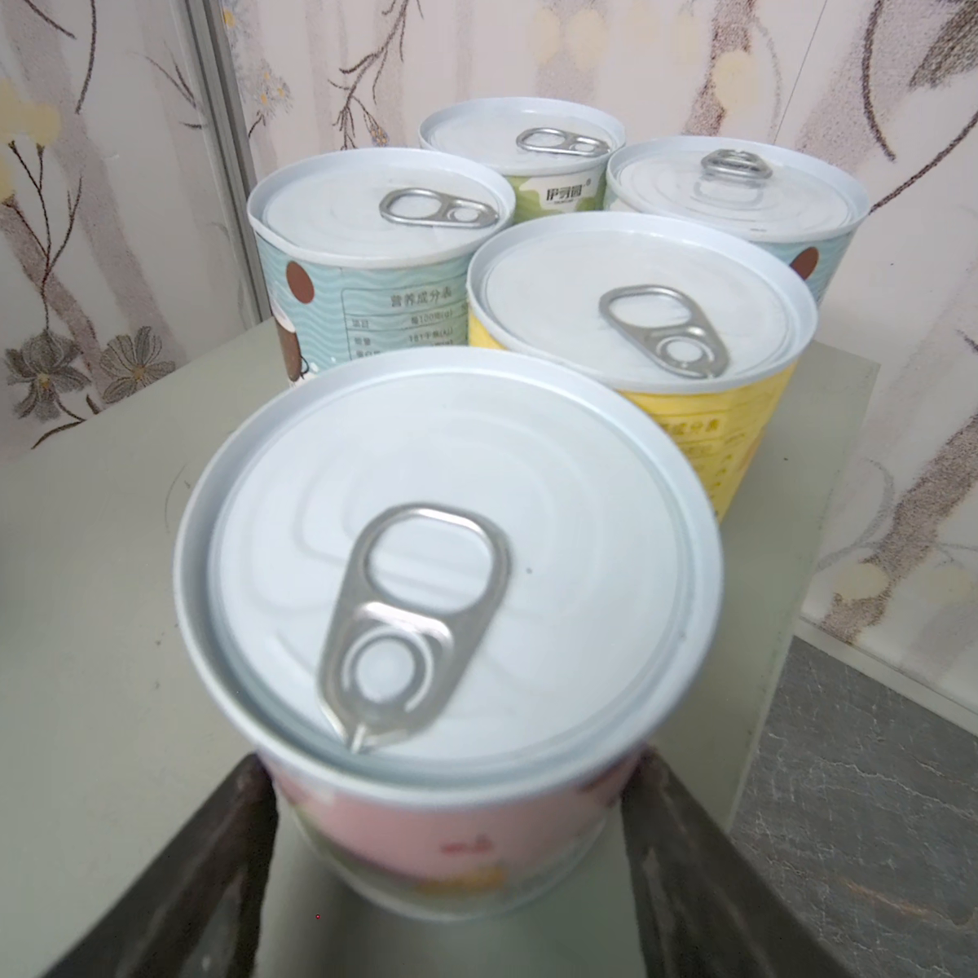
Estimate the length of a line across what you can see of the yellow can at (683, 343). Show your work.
Real size ≈ 7.7 cm
Edges: (515, 226), (775, 407)
Size in pixels = sqrt((775 - 515)^2 + (407 - 226)^2) = 317 px
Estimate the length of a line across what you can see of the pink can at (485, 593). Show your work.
Real size ≈ 6.9 cm
Edges: (256, 747), (685, 460)
Size in pixels = sqrt((685 - 256)^2 + (747 - 460)^2) = 516 px
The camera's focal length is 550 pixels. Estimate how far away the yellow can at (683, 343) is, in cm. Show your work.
Depth = focal length * real size / size in pixels = 550 * 7.7 / 317 = 13.4 cm
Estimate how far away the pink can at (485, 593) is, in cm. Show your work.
Depth = focal length * real size / size in pixels = 550 * 6.9 / 516 = 7.4 cm
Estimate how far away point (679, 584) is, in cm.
7.2
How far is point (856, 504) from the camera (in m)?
0.48
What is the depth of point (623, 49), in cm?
41.8
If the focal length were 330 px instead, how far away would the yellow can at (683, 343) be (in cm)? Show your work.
Depth = focal length * real size / size in pixels = 330 * 7.7 / 317 = 8.0 cm
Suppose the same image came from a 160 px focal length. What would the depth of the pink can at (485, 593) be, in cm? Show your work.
Depth = focal length * real size / size in pixels = 160 * 6.9 / 516 = 2.1 cm
